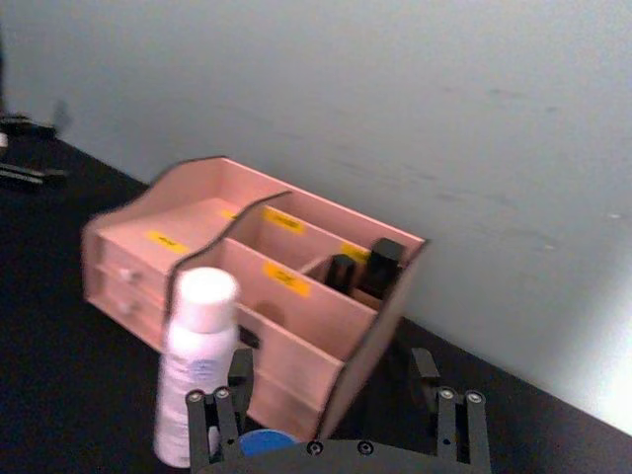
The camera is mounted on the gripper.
The white cap near column 207, row 291 — depth? A rough figure will do. Spell it out.
Twenty-two centimetres
The white cap near column 207, row 291 — how wide is it in reality? A rough figure will do. Spell it out.
Three centimetres
Let me check the distance from the white cap near column 207, row 291 to the bottle near column 200, row 340. A rough figure will do. Spell it out.
Three centimetres
please estimate depth for the bottle
A rough figure will do. Spell it out.
Twenty-three centimetres
